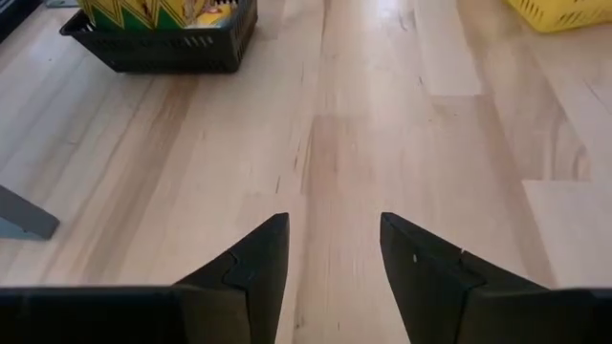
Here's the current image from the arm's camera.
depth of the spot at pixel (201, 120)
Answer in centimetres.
25.9 centimetres
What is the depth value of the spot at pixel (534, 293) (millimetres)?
44 millimetres
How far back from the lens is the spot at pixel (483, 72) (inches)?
10.1 inches
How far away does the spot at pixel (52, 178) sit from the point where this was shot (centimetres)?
24.2 centimetres
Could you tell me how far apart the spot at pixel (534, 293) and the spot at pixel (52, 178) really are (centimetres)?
30.8 centimetres
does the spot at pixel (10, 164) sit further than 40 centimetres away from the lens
nope
